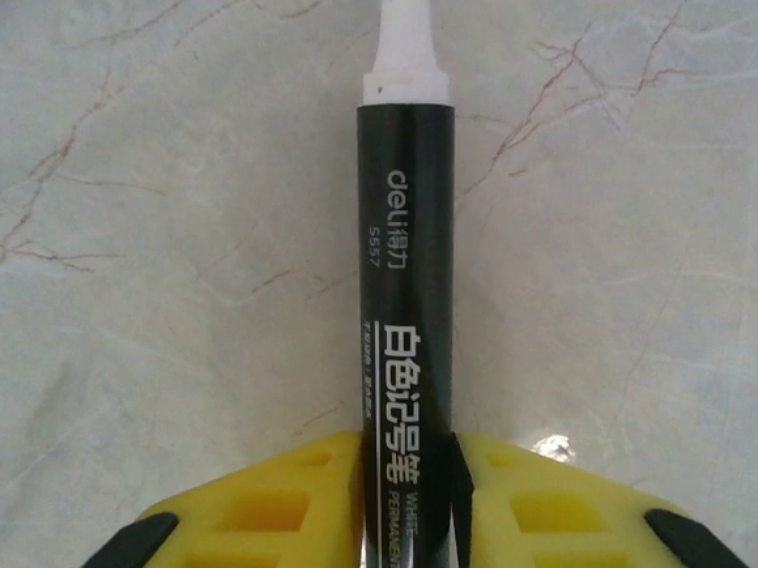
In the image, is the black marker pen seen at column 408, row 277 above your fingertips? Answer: yes
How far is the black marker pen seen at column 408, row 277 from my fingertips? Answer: 3.9 centimetres
